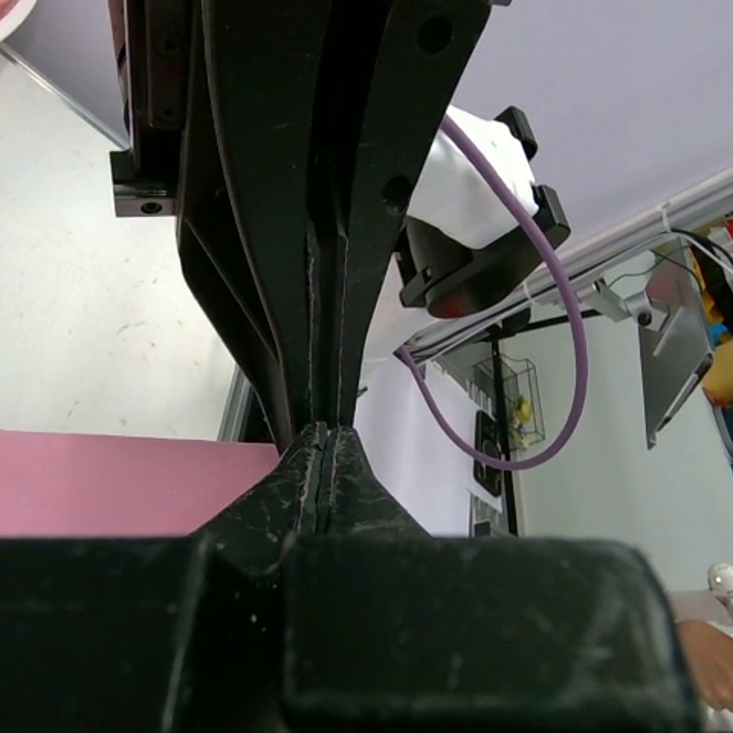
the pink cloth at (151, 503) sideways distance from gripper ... 0.05 metres left
